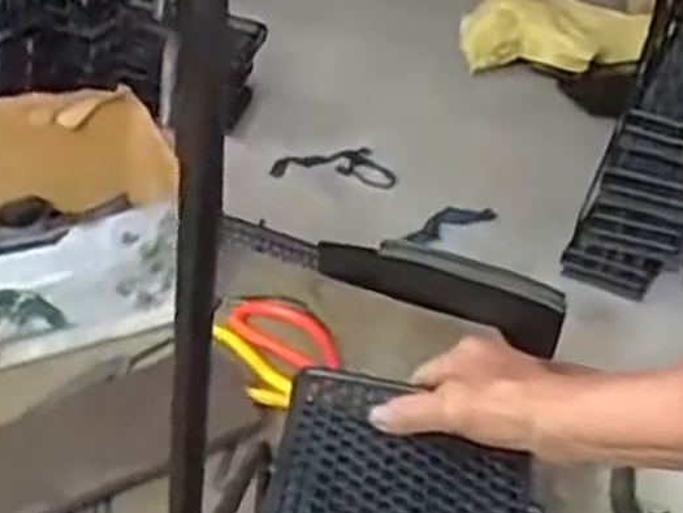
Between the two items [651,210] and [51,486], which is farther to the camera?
[651,210]

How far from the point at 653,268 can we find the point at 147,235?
1264mm

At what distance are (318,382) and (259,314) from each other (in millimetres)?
151

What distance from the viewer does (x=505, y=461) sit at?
590 mm

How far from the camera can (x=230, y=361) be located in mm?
730

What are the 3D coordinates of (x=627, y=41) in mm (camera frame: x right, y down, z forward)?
(718, -539, 2690)

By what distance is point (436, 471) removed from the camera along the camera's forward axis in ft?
1.930

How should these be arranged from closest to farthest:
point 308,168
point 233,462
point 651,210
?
point 233,462 < point 651,210 < point 308,168

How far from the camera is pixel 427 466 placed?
591 mm

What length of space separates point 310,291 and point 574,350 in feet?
3.146

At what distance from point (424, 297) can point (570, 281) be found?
3.433ft

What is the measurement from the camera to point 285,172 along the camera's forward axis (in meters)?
2.212

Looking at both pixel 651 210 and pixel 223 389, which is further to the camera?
pixel 651 210

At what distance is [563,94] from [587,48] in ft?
0.371

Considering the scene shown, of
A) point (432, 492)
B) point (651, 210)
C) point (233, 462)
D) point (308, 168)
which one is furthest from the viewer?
point (308, 168)

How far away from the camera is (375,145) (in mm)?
2234

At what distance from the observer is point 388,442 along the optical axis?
60.3cm

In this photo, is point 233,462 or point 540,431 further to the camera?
point 233,462

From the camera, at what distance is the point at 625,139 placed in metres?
1.697

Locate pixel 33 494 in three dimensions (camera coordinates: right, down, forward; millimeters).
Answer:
(-188, 145, 614)

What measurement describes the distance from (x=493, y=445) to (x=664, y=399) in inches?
4.59

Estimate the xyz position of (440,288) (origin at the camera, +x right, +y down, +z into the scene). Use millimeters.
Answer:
(76, 25, 809)

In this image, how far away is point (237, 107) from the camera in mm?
2352
